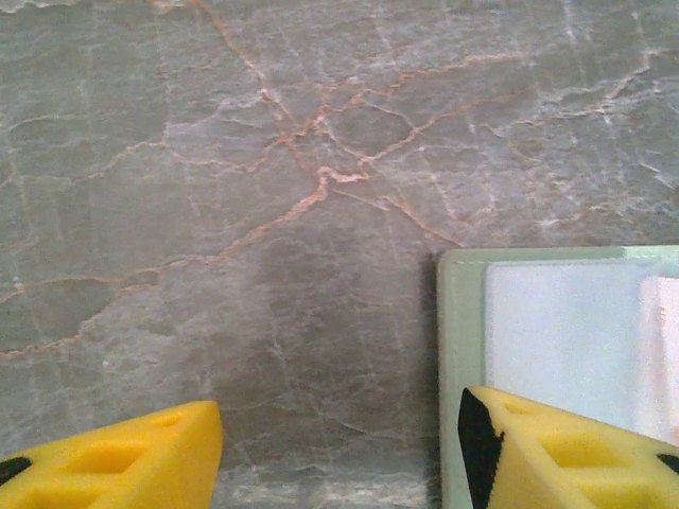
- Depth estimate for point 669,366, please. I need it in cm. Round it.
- 12 centimetres.
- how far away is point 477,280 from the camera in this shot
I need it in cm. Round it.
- 12 centimetres.
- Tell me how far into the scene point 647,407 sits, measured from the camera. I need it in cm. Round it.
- 12 centimetres.
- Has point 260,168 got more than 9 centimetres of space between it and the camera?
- Yes.
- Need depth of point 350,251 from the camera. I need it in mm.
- 119 millimetres.
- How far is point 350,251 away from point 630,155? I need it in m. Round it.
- 0.09 metres.
